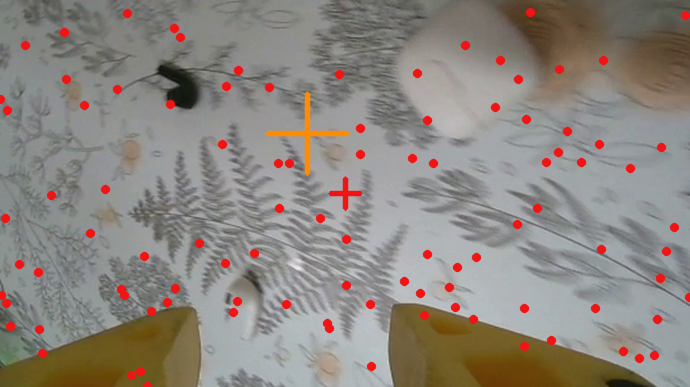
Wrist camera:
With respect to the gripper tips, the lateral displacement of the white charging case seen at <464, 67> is 6.3 cm right.
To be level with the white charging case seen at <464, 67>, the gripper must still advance 10.4 cm.
